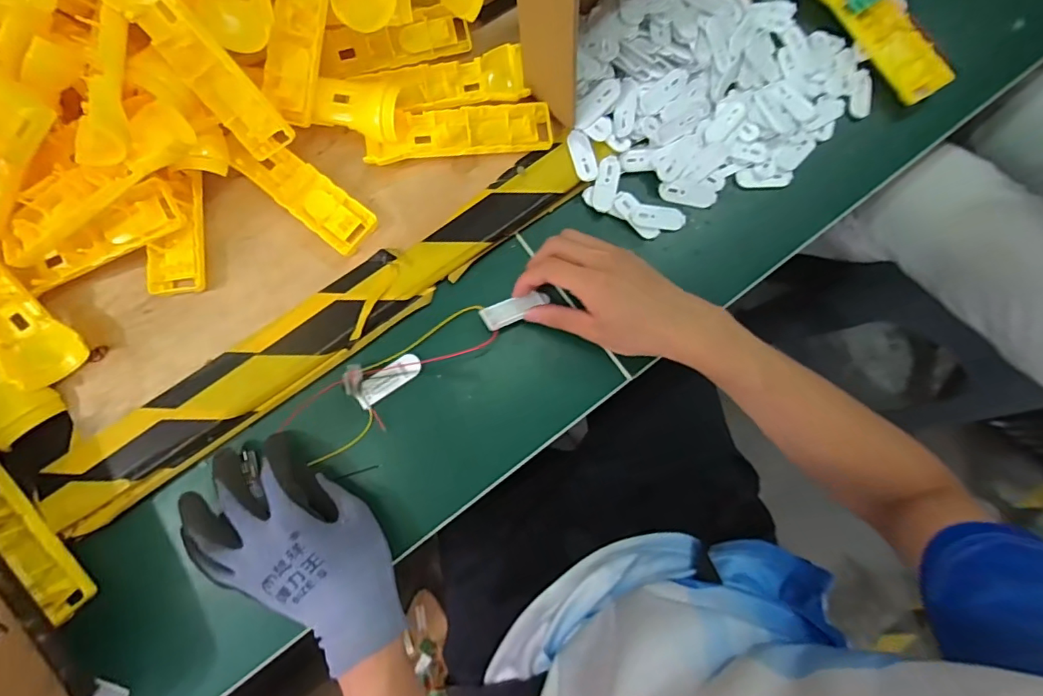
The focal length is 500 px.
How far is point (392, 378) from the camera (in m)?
0.410
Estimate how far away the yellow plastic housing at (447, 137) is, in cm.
43.8
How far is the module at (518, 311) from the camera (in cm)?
41.7
